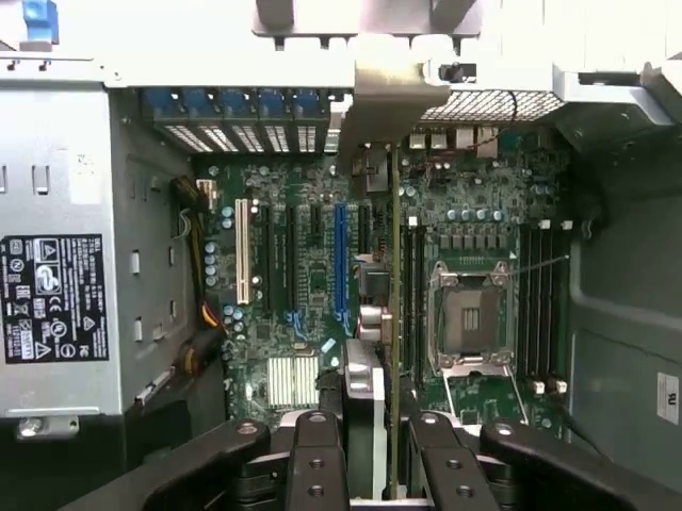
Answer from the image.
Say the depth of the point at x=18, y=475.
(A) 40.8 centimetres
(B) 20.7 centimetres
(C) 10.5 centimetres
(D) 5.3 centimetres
B
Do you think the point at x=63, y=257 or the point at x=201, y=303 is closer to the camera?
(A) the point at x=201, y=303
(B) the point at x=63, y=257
B
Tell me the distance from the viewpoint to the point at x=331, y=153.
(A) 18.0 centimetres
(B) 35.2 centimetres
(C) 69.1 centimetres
B
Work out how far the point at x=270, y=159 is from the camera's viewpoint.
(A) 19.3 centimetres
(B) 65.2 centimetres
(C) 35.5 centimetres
C
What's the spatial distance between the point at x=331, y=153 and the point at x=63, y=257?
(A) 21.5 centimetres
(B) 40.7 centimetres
A
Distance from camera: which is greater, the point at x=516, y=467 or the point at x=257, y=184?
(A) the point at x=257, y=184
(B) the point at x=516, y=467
A
